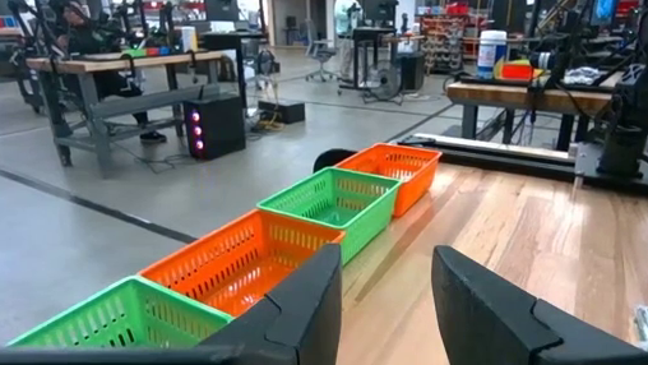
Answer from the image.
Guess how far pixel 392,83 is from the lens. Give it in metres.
5.37
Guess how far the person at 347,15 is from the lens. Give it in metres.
5.27
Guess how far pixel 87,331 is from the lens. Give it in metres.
0.30
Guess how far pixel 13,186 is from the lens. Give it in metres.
3.05
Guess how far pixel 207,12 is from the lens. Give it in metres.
3.63
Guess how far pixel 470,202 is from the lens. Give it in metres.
0.59
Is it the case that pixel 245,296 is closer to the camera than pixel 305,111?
Yep.
